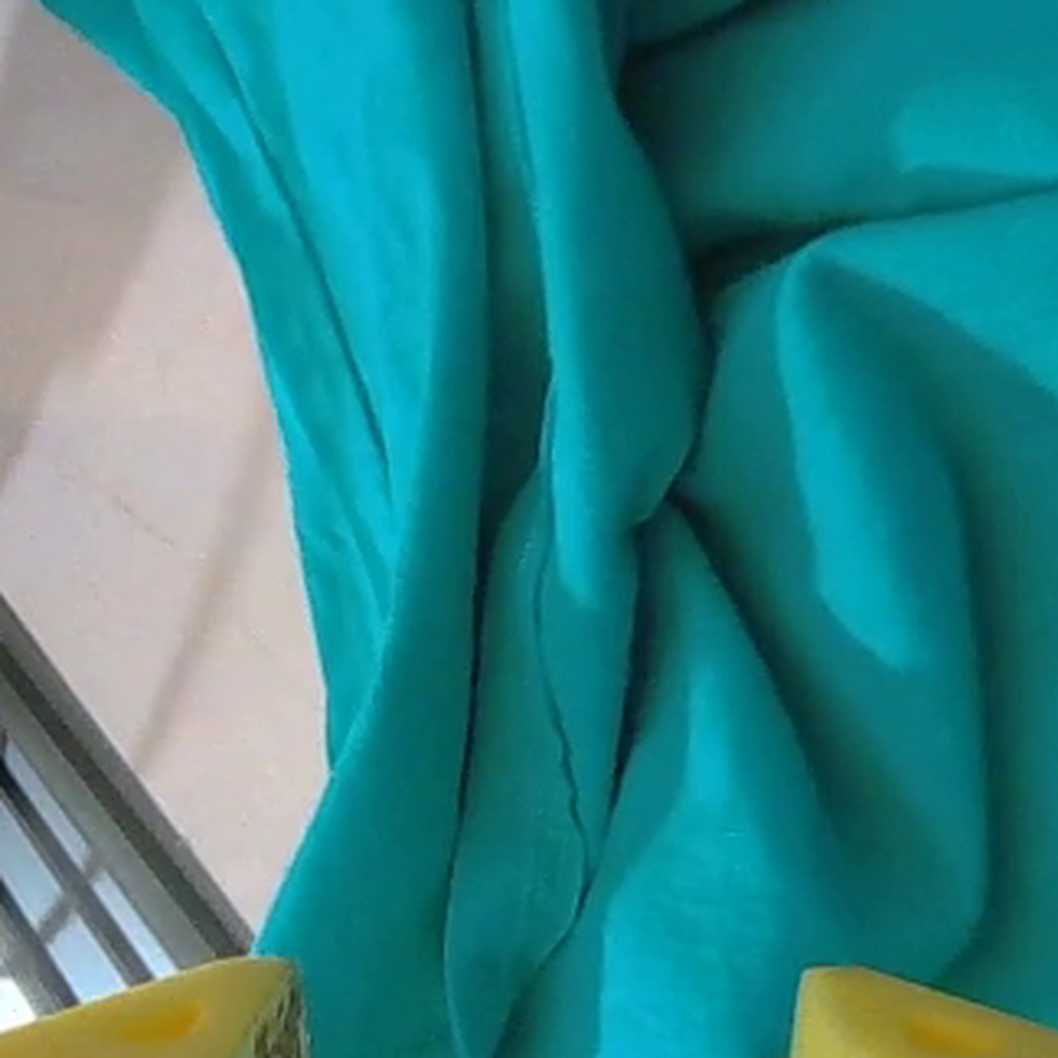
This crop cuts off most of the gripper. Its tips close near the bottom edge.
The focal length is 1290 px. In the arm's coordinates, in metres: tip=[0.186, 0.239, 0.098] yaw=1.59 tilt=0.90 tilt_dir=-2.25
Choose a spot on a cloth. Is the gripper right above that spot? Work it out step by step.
Cloth: at (919, 279)
Where the gripper would land: (1001, 885)
Offset right in the picture ≈ -0.005 m
Offset up in the picture ≈ 0.070 m
Picture right, in the arm's axes = (cos(yaw), sin(yaw)) = (cos(1.59), sin(1.59)) = (-0.019, 1.000)
Picture up, in the arm's axes = (-sin(yaw), cos(yaw)) = (-1.000, -0.019)
Move = offset right × picture right + offset up × picture up = -0.005 × (-0.019, 1.000) + 0.070 × (-1.000, -0.019) = (-0.070, -0.006) m
New position = tip + move = (0.186, 0.239) + (-0.070, -0.006) = (0.116, 0.233) m
Length of the move = √((-0.070)² + (-0.006)²) = 0.070 m
Lined up (within 0.02 m)? 0.070 ≥ 0.02, so no
